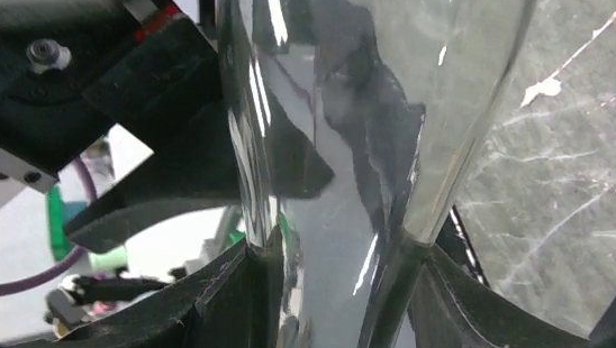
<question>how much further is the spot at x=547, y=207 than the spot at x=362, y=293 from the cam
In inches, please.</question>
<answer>about 7.7in</answer>
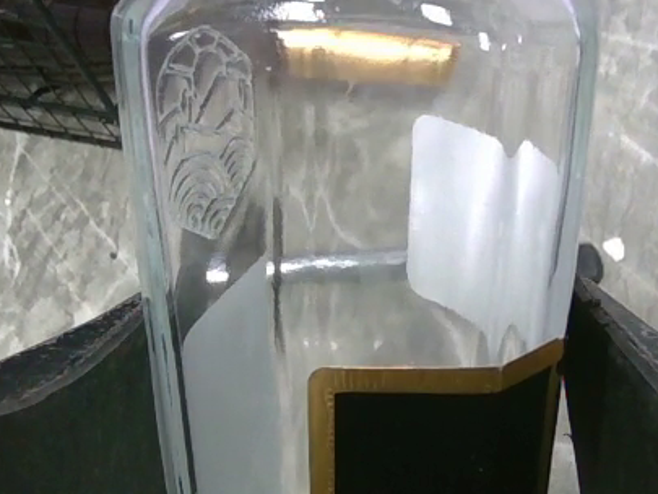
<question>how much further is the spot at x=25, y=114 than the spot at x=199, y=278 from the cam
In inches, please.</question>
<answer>about 10.5in</answer>
